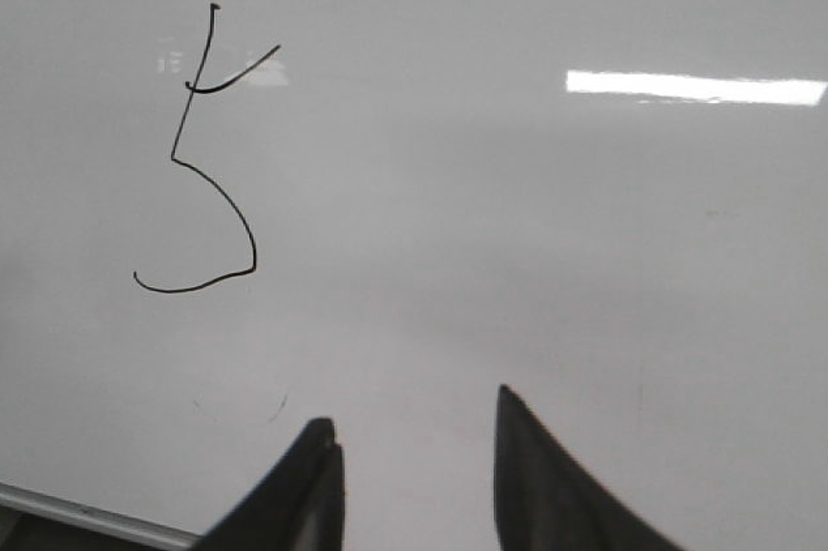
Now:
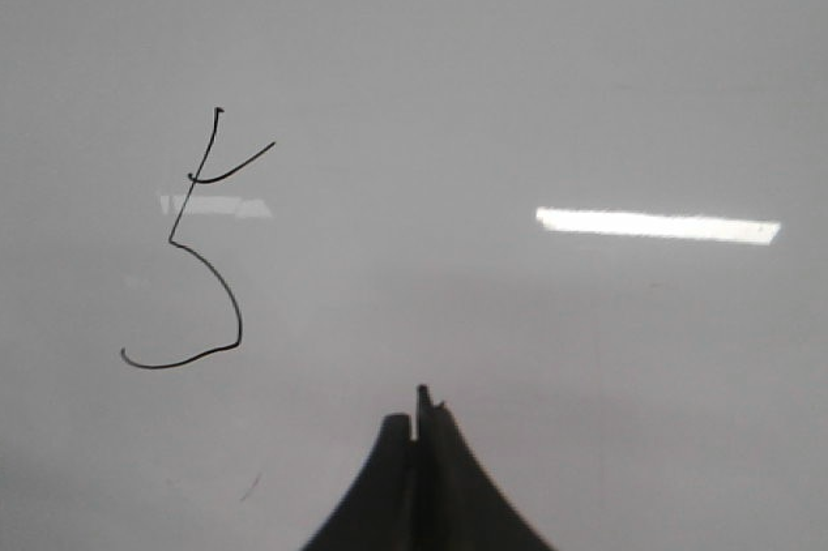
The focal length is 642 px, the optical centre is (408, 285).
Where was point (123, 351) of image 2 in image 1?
[135, 275]
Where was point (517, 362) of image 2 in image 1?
[551, 291]
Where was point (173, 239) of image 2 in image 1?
[174, 156]
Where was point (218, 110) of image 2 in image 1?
[214, 6]
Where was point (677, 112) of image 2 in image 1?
[751, 4]
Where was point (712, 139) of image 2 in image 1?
[790, 37]
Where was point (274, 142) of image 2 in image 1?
[279, 46]
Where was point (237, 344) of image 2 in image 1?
[252, 269]
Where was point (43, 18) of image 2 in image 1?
out of view
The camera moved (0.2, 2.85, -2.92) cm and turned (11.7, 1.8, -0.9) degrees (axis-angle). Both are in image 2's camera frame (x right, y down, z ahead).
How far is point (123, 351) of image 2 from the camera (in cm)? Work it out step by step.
In image 1: (135, 275)
Lens distortion: small
Corrected for the turn = (135, 275) rotated by (-11.7, -1.8, 0.9) degrees = (105, 404)
Parallax in y = 404 − 351 = 53 px
Pixels from centre = 404 − 285 = 119 px
Depth = (focal length × move down − pixels from centre × move ahead) / parallax = (642 × 2.85 − 119 × (-2.92)) / 53 = (1829.7 − (-347.48)) / 53 = 2177.18 / 53 = 41.1 cm
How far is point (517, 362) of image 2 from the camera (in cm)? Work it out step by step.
In image 1: (551, 291)
Lens distortion: small
Corrected for the turn = (551, 291) rotated by (-11.7, -1.8, 0.9) degrees = (532, 426)
Parallax in y = 426 − 362 = 64 px
Pixels from centre = 426 − 285 = 141 px
Depth = (focal length × move down − pixels from centre × move ahead) / parallax = (642 × 2.85 − 141 × (-2.92)) / 64 = (1829.7 − (-411.72)) / 64 = 2241.42 / 64 = 35.0 cm
